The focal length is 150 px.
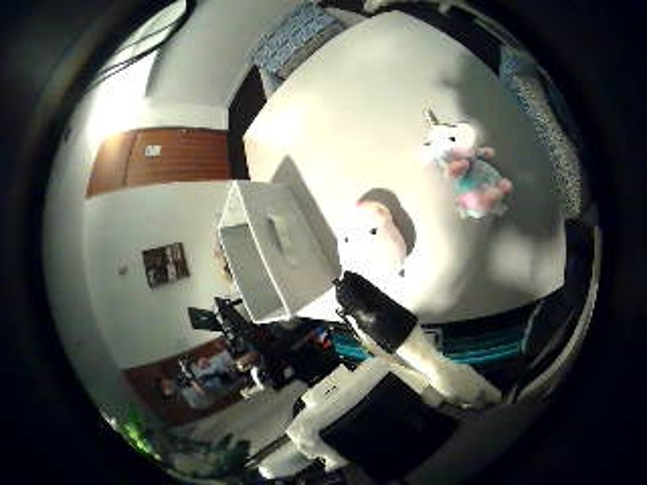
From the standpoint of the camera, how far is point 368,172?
0.929 feet

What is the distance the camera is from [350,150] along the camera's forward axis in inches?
11.71

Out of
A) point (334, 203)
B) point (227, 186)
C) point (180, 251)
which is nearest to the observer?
point (334, 203)

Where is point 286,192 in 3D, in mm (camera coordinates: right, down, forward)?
(-96, -130, 419)

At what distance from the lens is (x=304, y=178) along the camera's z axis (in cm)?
39.6

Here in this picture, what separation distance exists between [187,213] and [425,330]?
298.2 centimetres

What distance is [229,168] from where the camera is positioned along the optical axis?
2601 mm

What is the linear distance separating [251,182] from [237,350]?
4.577 feet

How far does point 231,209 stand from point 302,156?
0.823 feet

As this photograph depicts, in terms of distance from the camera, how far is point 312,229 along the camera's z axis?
1.333 ft

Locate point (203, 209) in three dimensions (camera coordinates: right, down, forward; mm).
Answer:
(-1969, -498, 2160)

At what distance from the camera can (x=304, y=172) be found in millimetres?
392

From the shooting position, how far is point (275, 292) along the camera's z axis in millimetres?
493

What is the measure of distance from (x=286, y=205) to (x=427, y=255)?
1.129 ft

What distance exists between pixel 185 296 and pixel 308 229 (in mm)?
2517

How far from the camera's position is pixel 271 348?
758 mm

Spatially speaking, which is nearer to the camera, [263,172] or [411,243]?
[411,243]

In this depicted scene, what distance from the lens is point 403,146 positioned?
0.230 metres

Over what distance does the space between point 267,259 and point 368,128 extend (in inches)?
13.17

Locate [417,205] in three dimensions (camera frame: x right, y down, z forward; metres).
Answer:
(0.172, -0.059, 0.238)

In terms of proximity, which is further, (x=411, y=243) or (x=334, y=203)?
(x=334, y=203)

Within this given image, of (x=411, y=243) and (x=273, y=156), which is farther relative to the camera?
(x=273, y=156)

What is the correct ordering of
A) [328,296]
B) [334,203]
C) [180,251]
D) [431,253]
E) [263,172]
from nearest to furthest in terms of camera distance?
[431,253]
[334,203]
[328,296]
[263,172]
[180,251]
